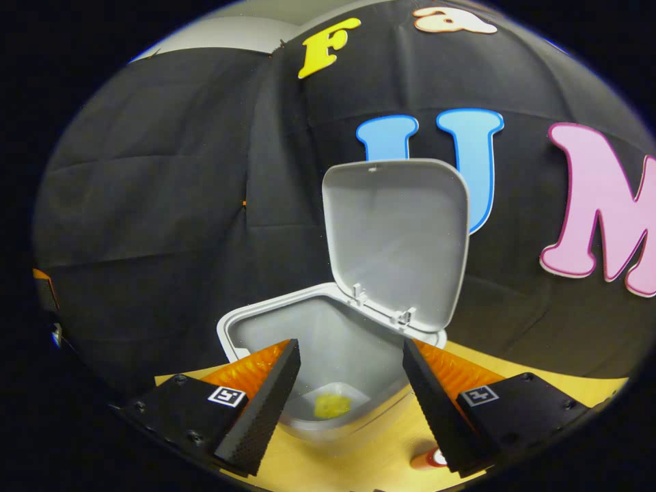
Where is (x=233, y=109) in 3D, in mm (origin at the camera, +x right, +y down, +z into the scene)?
(-264, -413, 437)

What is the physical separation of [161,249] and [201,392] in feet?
2.198

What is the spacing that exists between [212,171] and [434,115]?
1.779 ft

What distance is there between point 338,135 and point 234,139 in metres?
0.284

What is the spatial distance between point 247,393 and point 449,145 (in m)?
0.462

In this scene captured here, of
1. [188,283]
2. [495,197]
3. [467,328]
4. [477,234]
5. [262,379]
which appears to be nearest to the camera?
[262,379]

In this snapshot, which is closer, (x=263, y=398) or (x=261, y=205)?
(x=263, y=398)

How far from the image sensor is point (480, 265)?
0.354m

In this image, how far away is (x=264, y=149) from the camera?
566 millimetres

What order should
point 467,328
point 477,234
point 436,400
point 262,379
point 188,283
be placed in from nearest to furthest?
point 436,400
point 262,379
point 477,234
point 467,328
point 188,283

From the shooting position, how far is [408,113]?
1.153 feet

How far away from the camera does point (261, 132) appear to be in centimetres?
54.4

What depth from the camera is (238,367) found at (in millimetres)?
101

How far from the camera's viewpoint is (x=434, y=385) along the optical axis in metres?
0.076

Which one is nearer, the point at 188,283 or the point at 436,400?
the point at 436,400

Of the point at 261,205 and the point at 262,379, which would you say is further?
the point at 261,205

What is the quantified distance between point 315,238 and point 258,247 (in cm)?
17.8

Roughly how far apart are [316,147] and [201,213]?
15.18 inches

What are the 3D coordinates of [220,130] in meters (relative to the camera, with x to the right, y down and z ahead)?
(-0.289, -0.341, 0.449)

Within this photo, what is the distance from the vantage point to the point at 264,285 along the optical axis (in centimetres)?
62.3

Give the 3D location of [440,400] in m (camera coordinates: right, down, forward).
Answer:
(0.048, 0.078, 0.064)

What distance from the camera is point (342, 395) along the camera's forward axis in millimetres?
401

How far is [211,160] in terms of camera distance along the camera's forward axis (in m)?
0.480
